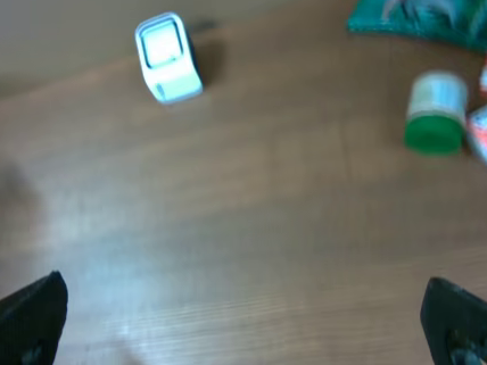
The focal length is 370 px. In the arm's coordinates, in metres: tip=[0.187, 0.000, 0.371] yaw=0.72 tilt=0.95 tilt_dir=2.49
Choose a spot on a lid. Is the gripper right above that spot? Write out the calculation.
Lid: at (434, 131)
Going straight down, the gripper lands at: (334, 344)
Gap right in the picture ~ 0.146 m
Gap up in the picture ~ 0.231 m
Picture right, in the arm's axes = (cos(yaw), sin(yaw)) = (cos(0.72), sin(0.72)) = (0.752, 0.659)
Picture up, in the arm's axes = (-sin(yaw), cos(yaw)) = (-0.659, 0.752)
Move = gap right * picture right + gap up * picture up = 0.146 * (0.752, 0.659) + 0.231 * (-0.659, 0.752) = (-0.042, 0.270) m
Goal = tip + move = (0.187, 0.000) + (-0.042, 0.270) = (0.145, 0.270) m
Distance to move = sqrt((-0.042)**2 + 0.270**2) = 0.273 m
Lined up (within 0.02 m)? 0.273 >= 0.02, so no
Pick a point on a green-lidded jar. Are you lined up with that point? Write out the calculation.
Green-lidded jar: at (438, 98)
Going straight down, the gripper lands at: (334, 344)
Gap right in the picture ~ 0.158 m
Gap up in the picture ~ 0.268 m
Picture right, in the arm's axes = (cos(yaw), sin(yaw)) = (cos(0.72), sin(0.72)) = (0.752, 0.659)
Picture up, in the arm's axes = (-sin(yaw), cos(yaw)) = (-0.659, 0.752)
Move = gap right * picture right + gap up * picture up = 0.158 * (0.752, 0.659) + 0.268 * (-0.659, 0.752) = (-0.058, 0.306) m
Goal = tip + move = (0.187, 0.000) + (-0.058, 0.306) = (0.129, 0.306) m
Distance to move = sqrt((-0.058)**2 + 0.306**2) = 0.311 m
Lined up (within 0.02 m)? 0.311 >= 0.02, so no
